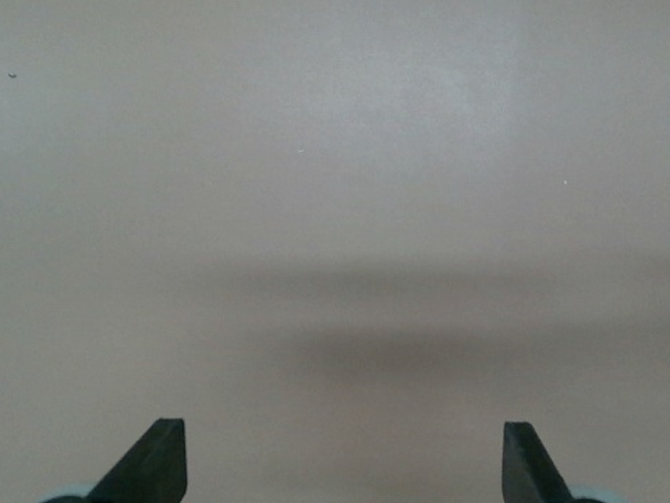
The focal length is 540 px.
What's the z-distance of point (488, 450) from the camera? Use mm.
about 590 millimetres
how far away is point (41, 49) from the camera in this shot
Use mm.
about 576 millimetres
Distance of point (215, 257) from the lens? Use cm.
about 59.1 centimetres
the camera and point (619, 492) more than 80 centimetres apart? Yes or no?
no
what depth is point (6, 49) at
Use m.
about 0.580 metres
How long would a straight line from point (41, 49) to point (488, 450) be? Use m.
about 0.640 metres
